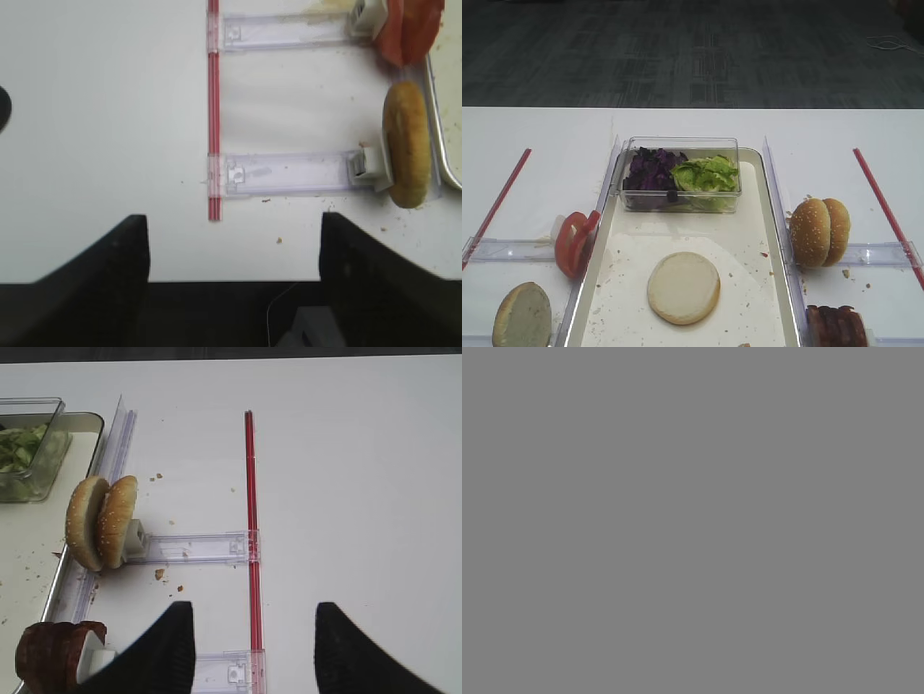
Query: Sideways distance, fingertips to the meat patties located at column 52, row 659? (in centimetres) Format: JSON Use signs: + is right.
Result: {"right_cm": -14.3}
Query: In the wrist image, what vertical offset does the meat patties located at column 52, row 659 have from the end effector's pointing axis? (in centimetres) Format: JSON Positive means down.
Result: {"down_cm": 12.1}
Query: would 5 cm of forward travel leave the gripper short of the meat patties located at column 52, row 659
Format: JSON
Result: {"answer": true}
